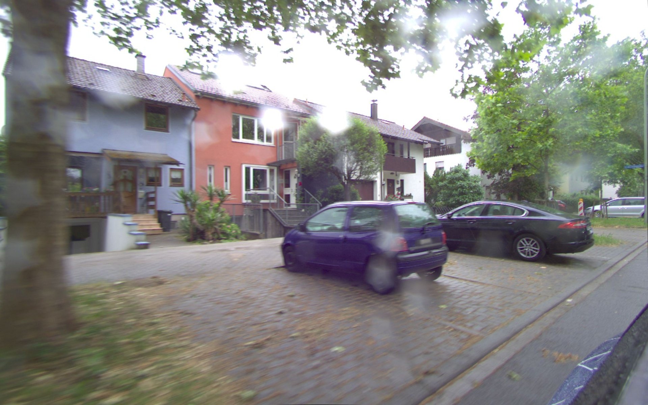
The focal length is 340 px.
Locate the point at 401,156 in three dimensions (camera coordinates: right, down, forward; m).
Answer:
(5.80, -2.89, 23.60)

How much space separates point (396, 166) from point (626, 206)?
17632 mm

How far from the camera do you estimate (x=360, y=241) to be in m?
5.57

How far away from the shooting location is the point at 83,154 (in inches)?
552

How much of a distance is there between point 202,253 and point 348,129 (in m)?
9.38

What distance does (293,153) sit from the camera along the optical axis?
1912 cm

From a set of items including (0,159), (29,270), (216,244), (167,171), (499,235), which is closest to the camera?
(29,270)

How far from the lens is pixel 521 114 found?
1417 cm

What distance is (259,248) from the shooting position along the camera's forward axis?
9426mm

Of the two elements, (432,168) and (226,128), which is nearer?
(226,128)

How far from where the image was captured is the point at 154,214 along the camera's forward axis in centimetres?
1442

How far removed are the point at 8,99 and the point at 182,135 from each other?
6.33 meters

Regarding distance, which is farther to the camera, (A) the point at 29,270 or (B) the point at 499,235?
(B) the point at 499,235

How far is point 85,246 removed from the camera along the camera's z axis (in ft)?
53.5

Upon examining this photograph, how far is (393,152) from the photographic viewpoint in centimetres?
2535

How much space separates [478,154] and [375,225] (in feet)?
36.8

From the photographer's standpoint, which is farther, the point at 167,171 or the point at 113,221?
the point at 167,171

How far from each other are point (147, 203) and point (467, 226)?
13528mm

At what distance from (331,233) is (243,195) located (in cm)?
1310

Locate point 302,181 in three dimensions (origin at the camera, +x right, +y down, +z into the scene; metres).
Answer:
(-0.94, -0.89, 17.97)

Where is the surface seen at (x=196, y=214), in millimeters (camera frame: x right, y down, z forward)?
(-4832, 587, 13161)

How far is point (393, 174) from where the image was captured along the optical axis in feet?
82.2

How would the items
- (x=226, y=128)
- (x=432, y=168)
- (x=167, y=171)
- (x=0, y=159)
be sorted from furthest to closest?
(x=432, y=168) → (x=226, y=128) → (x=167, y=171) → (x=0, y=159)
